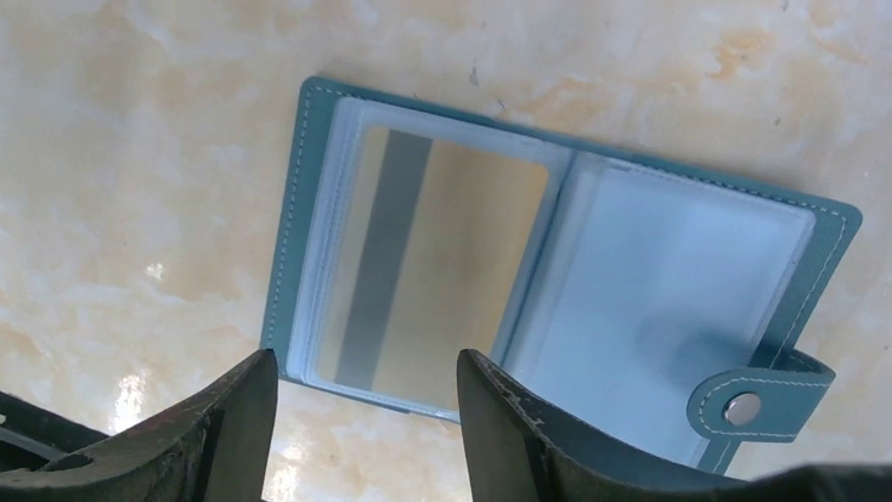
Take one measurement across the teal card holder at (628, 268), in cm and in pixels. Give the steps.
Actual span ~ 16.2 cm
Opposite edges: (278, 225), (795, 343)
Span in the image = sqrt((795 - 278)**2 + (343 - 225)**2) = 530 px
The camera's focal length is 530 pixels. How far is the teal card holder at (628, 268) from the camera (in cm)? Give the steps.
Depth = focal length * actual span / span in the image = 530 * 16.2 / 530 = 16.2 cm
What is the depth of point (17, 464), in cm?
22.6
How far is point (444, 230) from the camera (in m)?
0.168
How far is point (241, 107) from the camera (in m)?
0.167
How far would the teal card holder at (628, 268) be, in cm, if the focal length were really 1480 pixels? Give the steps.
Depth = focal length * actual span / span in the image = 1480 * 16.2 / 530 = 45.2 cm
